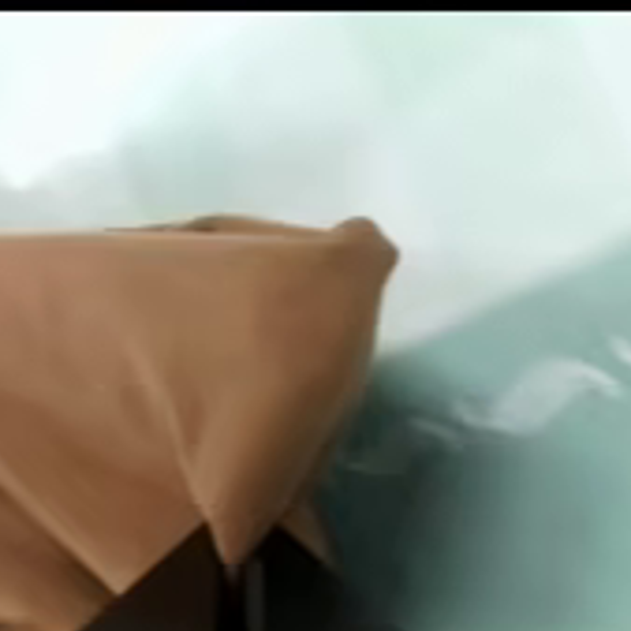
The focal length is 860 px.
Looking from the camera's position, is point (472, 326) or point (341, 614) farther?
point (472, 326)

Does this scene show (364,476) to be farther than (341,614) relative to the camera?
Yes

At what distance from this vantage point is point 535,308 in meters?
0.173

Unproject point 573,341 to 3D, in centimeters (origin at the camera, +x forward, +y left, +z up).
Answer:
(16.9, -4.9, -0.5)

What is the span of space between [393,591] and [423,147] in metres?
0.100

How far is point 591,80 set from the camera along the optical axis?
16.0cm

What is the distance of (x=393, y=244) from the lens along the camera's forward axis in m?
0.191

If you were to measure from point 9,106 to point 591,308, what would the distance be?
196 mm

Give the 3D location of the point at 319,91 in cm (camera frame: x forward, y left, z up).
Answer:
(19.8, -0.1, 5.0)

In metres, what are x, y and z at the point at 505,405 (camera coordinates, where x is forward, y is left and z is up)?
(0.179, -0.039, -0.019)

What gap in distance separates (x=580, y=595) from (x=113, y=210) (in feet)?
0.524

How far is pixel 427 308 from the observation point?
189mm

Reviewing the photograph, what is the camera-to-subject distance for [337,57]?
19.3cm

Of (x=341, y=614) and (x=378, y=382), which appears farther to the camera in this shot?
(x=378, y=382)

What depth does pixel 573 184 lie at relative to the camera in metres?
0.165

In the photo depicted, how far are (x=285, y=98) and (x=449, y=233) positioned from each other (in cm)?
5.3

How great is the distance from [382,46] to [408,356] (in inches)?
2.60

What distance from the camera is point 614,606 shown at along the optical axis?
17.0 centimetres

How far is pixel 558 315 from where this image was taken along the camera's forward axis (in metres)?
0.171

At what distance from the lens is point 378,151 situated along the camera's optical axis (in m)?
0.190

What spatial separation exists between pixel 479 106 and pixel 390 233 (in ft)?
0.107
